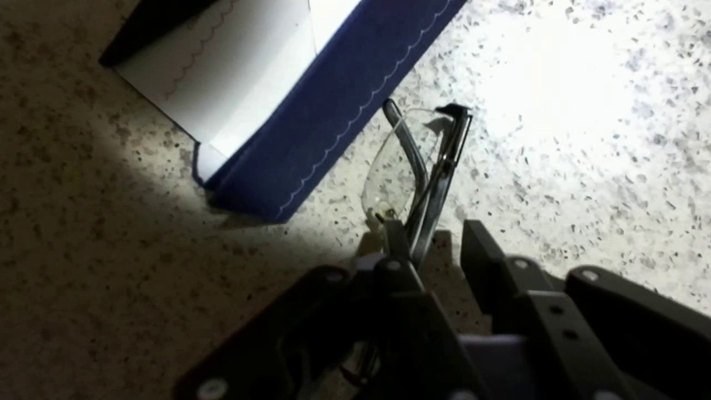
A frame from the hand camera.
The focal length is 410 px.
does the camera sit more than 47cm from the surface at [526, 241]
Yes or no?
No

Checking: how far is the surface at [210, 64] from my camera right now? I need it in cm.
20.2cm

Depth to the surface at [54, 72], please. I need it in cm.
21.5cm

